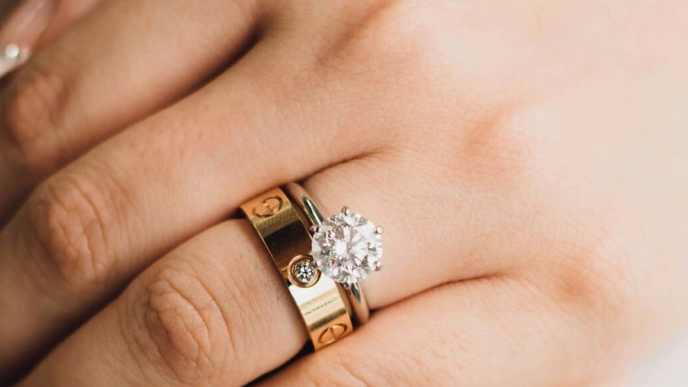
Work out how far the diamond engagement ring at pixel (318, 258) is from the gold ring at pixel (301, 265). 0.2 cm.
Measure longest side of the gold ring at pixel (301, 265). 1.9 cm.
